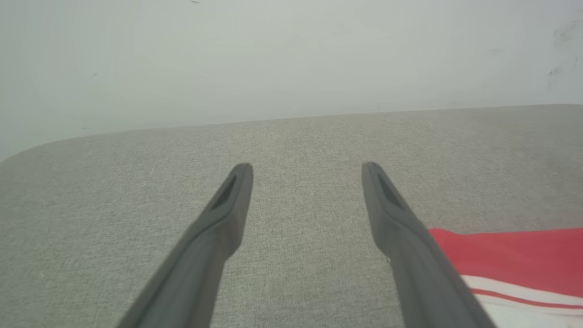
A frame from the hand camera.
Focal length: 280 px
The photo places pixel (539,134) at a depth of 367 mm.
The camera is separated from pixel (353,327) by 181 mm.
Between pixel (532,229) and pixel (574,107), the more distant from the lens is pixel (574,107).
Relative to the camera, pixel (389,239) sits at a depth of 76 mm.
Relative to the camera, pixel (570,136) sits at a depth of 361 mm.
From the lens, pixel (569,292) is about 182 mm away.
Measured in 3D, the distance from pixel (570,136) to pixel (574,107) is 155 mm.
